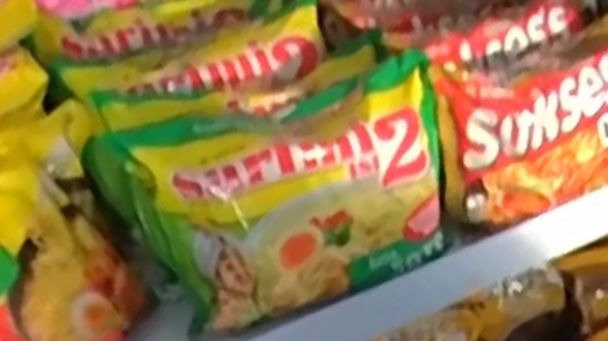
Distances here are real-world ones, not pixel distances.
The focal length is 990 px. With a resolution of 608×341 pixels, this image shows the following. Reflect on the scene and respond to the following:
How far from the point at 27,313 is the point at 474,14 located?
336 mm

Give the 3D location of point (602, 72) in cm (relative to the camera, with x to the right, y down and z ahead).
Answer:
(16.4, -5.5, 53.7)

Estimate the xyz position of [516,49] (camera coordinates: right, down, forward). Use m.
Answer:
(0.128, -0.074, 0.595)

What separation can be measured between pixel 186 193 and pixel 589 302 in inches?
23.79

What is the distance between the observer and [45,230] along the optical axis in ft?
1.680

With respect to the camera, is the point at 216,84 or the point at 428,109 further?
the point at 216,84

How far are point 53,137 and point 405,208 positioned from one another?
19.4 centimetres

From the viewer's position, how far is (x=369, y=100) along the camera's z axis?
0.526 meters

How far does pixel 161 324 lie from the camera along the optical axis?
0.543 m

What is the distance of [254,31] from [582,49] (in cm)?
20.1

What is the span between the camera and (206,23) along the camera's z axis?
72.0cm

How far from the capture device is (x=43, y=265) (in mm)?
502

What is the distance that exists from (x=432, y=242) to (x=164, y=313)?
0.149m

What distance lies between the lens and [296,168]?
1.637 ft

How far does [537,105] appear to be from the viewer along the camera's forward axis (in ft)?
1.723

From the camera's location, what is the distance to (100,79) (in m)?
0.590

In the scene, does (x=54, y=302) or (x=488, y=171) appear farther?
(x=488, y=171)

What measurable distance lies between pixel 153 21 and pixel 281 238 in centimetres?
25.7

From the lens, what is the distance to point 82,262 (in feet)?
1.702

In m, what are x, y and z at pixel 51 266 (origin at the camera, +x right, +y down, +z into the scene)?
(-0.120, 0.047, 0.504)
